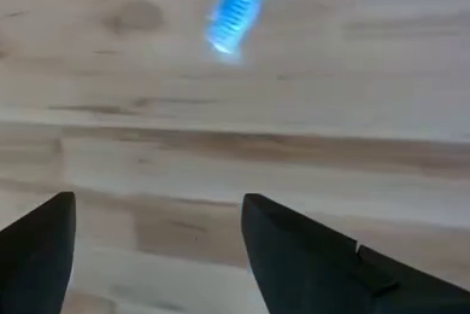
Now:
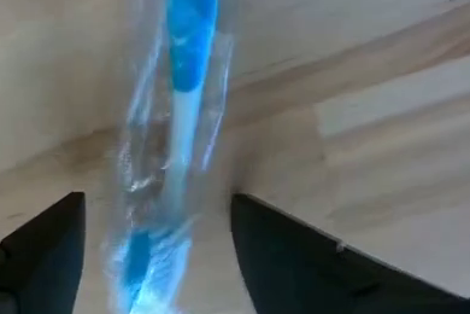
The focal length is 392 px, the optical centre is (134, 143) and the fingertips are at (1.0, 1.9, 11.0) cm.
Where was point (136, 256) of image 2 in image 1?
[222, 10]
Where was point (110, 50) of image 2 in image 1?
out of view
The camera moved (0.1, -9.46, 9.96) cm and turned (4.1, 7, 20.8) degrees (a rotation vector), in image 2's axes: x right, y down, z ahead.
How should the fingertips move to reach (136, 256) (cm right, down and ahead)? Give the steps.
In image 1: (222, 10)
Lens distortion: small
Corrected for the turn = (222, 10) rotated by (-4.1, -7, -20.8) degrees = (127, 28)
Shift in y = 28 − 256 = -228 px
Pixels from centre = 28 − 143 = -115 px
Depth = (focal length × move down − pixels from centre × move ahead) ÷ shift = (392 × (-9.46) − (-115) × 9.96) ÷ (-228) = (-3708.32 − (-1145.4)) ÷ (-228) = -2562.92 ÷ (-228) = 11.2 cm
Right of the camera = (x − centre x) × depth ÷ focal length = (136 − 134) × 11.2 ÷ 392 = 0.1 cm
Down from the camera = (y − centre y) × depth ÷ focal length = (256 − 143) × 11.2 ÷ 392 = 3.2 cm
From the fingertips = (right, down, depth) − fingertips = (0.1, 3.2, 11.2) − (1.0, 1.9, 11.0) = (-0.9, 1.3, 0.2) cm
Between the fingers? maybe
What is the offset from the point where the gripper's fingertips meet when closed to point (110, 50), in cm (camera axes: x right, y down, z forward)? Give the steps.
In image 1: out of view, so can't triangulate
Estimated depth ≈ 10.5 cm
Right of the camera = (x − centre x) × depth ÷ focal length = (110 − 134) × 10.5 ÷ 392 = -0.6 cm
Down from the camera = (y − centre y) × depth ÷ focal length = (50 − 143) × 10.5 ÷ 392 = -2.5 cm
From the fingertips = (right, down, depth) − fingertips = (-0.6, -2.5, 10.5) − (1.0, 1.9, 11.0) = (-1.6, -4.4, -0.5) cm
Between the fingers? no
